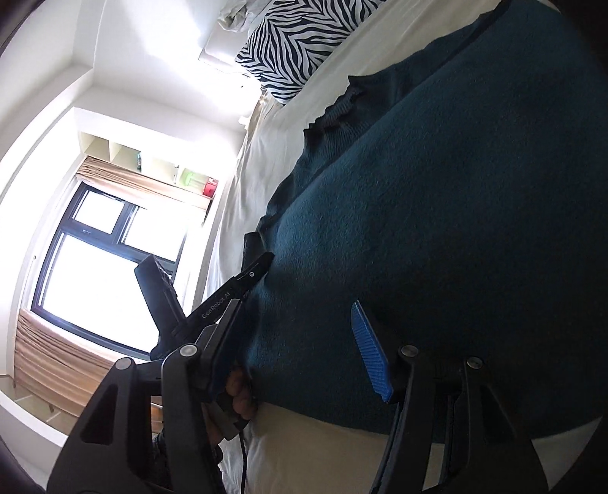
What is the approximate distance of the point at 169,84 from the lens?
152.4 cm

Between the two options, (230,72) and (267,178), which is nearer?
(267,178)

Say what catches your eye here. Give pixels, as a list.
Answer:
- window [95, 258]

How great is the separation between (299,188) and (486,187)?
21.4 centimetres

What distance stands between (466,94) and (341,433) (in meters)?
0.23

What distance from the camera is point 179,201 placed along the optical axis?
2.27 metres

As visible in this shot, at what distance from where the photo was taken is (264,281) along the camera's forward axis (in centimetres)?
26.1

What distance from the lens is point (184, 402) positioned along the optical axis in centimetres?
4.8

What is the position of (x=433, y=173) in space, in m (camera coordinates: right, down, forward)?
(0.077, -0.039, 0.112)

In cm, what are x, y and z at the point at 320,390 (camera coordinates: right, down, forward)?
(1.7, 10.2, 14.0)

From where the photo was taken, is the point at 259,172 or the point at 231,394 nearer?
the point at 231,394

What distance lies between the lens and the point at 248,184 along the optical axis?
58.3cm

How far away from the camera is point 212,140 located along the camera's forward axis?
1891mm

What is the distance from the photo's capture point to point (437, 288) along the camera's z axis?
0.312 ft

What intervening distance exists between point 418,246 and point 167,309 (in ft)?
0.69

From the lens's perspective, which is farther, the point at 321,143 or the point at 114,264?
the point at 114,264

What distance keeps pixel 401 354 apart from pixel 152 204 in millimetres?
2672

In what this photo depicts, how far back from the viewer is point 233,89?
5.352 feet
